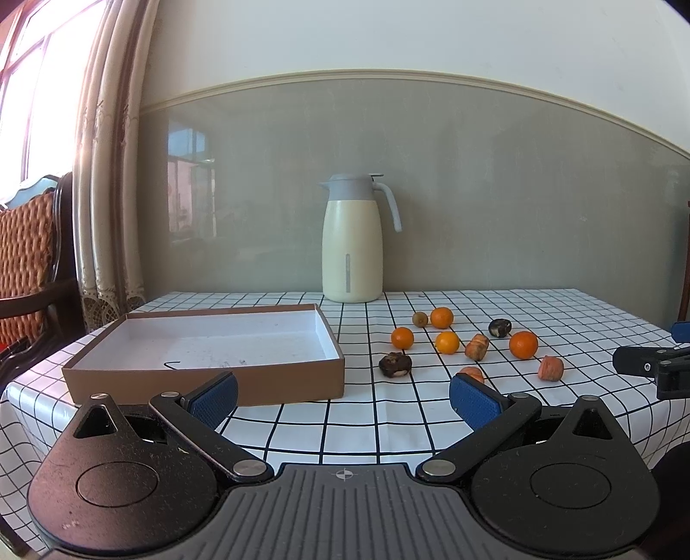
<question>Looking at this photo, what's the depth of the small brownish fruit near (419, 319)?
1) 0.535m
2) 0.872m
3) 0.201m
4) 0.328m</question>
<answer>1)</answer>
<question>Looking at this photo, what's the depth of the spot at (384, 290)?
1) 0.804m
2) 0.403m
3) 0.569m</question>
<answer>1)</answer>
<question>Looking at this photo, what's the depth of the checked tablecloth near (388, 414)?
1) 0.305m
2) 0.144m
3) 0.209m
4) 0.444m</question>
<answer>1)</answer>
<question>Looking at this photo, what's the depth of the spot at (310, 217)?
1) 0.398m
2) 0.772m</question>
<answer>2)</answer>
<question>Looking at this photo, what's the depth of the spot at (592, 242)?
1) 7.070m
2) 0.749m
3) 1.583m
4) 3.345m</question>
<answer>2)</answer>
<question>Looking at this photo, what's the depth of the spot at (144, 248)?
1) 0.523m
2) 0.799m
3) 1.219m
4) 0.343m</question>
<answer>2)</answer>
<question>How far from the camera would you say the spot at (433, 204) is?
1) 0.257m
2) 0.367m
3) 0.753m
4) 0.526m</question>
<answer>3)</answer>
